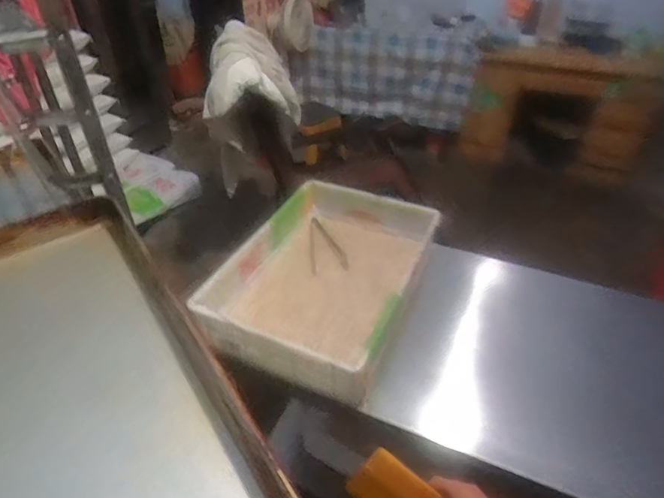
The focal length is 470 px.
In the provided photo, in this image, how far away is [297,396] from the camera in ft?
3.402

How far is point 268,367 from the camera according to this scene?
1013mm

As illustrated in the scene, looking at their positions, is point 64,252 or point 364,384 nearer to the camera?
point 64,252

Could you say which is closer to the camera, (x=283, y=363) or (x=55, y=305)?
(x=55, y=305)

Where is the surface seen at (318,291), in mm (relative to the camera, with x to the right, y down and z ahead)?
(-34, 111, 1205)

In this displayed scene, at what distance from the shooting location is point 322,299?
1.184 m

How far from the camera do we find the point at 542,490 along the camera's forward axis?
871 mm

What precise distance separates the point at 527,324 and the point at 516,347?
0.265 ft

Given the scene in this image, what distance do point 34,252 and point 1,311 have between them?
3.52 inches

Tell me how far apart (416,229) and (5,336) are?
103.2cm

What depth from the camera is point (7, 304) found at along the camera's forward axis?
2.043ft

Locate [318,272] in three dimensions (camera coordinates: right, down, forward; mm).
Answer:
(-38, 63, 1258)

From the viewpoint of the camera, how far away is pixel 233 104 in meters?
1.778

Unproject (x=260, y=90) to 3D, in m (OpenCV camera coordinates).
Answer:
(-0.276, -0.610, 1.785)

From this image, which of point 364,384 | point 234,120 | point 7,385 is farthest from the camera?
point 234,120

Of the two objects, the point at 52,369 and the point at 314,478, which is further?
the point at 314,478

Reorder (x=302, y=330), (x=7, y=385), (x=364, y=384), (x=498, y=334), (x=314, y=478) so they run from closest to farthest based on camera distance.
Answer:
(x=7, y=385) → (x=364, y=384) → (x=302, y=330) → (x=498, y=334) → (x=314, y=478)

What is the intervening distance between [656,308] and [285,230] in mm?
960

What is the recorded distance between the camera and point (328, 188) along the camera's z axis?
142.8 centimetres

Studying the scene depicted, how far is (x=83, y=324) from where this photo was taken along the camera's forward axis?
654mm

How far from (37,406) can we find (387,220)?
1014mm

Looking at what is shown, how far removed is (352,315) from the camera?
3.773 feet

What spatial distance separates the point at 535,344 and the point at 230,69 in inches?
56.52
